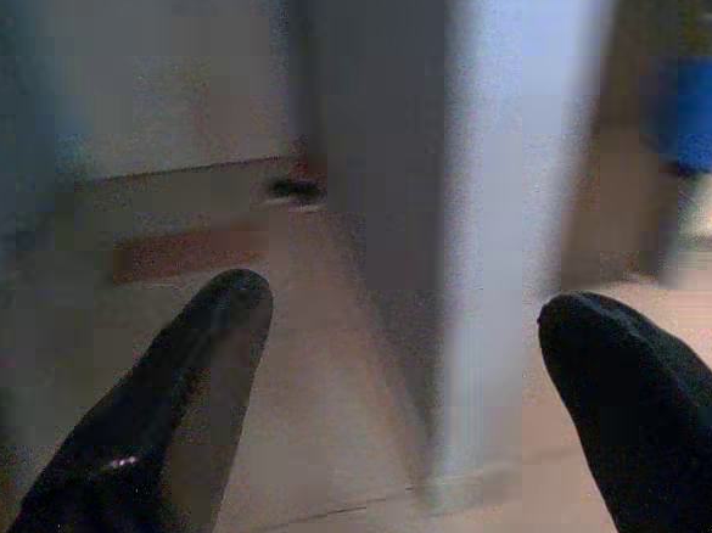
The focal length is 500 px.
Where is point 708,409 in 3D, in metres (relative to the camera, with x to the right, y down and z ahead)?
(0.045, 0.018, 0.062)

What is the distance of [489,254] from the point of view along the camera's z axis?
56.5 centimetres

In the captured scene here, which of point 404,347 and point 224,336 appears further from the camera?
point 404,347

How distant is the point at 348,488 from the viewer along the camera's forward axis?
0.881 metres

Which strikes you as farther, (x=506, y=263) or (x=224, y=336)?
(x=506, y=263)

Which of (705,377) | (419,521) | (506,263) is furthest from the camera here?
(419,521)

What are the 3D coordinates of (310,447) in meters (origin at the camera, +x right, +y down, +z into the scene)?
(-0.086, 0.348, 0.956)

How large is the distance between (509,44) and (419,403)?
1.825 ft

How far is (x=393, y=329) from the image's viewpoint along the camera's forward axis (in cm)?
91.5

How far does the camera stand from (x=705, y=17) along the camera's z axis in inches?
38.27

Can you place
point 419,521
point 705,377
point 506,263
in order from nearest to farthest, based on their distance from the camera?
point 705,377 < point 506,263 < point 419,521

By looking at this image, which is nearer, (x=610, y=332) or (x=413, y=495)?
(x=610, y=332)

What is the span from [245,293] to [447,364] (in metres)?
0.579

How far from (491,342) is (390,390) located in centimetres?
44.3

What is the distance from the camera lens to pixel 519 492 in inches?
33.36

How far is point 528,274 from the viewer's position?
59.1cm

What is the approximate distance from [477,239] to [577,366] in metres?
0.472

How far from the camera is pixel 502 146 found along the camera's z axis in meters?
0.493

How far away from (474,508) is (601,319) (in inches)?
34.09

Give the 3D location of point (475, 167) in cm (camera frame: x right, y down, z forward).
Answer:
(12.1, -10.0, 50.0)

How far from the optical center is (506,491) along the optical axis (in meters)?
0.852

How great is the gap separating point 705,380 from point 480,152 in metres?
0.450

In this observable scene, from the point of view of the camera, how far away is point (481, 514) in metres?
0.826
